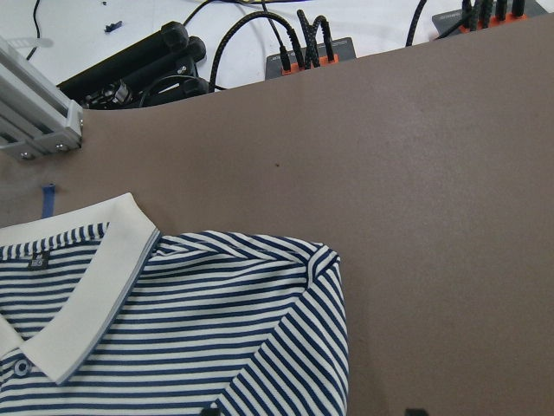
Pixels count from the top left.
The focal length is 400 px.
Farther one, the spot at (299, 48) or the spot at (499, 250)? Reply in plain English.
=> The farther one is the spot at (299, 48).
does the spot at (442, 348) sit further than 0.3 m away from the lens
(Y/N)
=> N
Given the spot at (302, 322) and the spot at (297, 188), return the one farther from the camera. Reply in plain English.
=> That's the spot at (297, 188).
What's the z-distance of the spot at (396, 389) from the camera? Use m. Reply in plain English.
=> I'd estimate 0.211 m.
